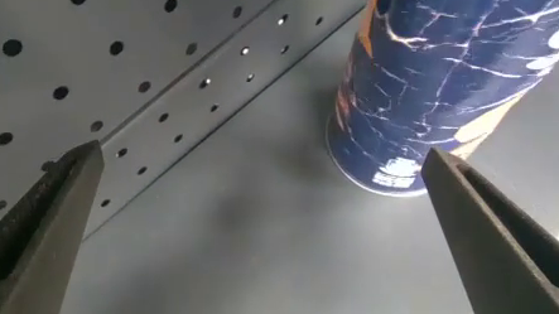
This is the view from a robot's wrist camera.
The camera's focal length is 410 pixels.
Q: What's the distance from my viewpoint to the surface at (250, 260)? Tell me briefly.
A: Looks like 0.202 m.
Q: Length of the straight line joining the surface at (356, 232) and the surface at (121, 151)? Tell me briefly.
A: Around 0.115 m, point to point.
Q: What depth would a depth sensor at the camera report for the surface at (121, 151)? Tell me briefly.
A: 0.175 m, roughly.
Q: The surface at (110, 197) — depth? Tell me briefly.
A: 0.190 m.
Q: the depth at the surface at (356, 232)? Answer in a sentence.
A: The surface at (356, 232) sits about 0.207 m away.
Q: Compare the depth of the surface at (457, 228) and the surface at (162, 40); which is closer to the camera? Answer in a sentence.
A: That's the surface at (457, 228).
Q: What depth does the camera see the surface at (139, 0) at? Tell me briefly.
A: 0.127 m or so.
